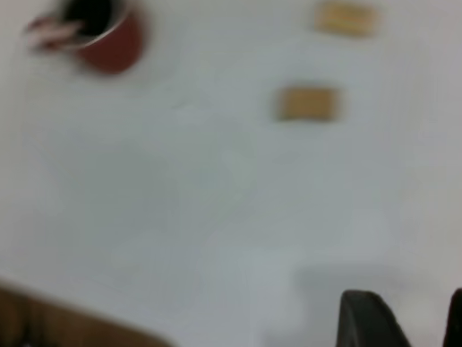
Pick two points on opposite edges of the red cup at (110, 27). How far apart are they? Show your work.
Real size ≈ 11.0 cm
Opposite edges: (56, 5), (144, 41)
Size in pixels = sqrt((144 - 56)^2 + (41 - 5)^2) = 95 px
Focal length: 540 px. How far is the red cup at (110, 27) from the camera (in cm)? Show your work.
Distance from the camera = focal length * real size / size in pixels = 540 * 11.0 / 95 = 62.5 cm
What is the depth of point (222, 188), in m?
0.626
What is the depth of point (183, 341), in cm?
59.9
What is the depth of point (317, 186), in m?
0.612
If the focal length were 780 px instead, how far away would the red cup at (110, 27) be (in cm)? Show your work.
Distance from the camera = focal length * real size / size in pixels = 780 * 11.0 / 95 = 90.3 cm
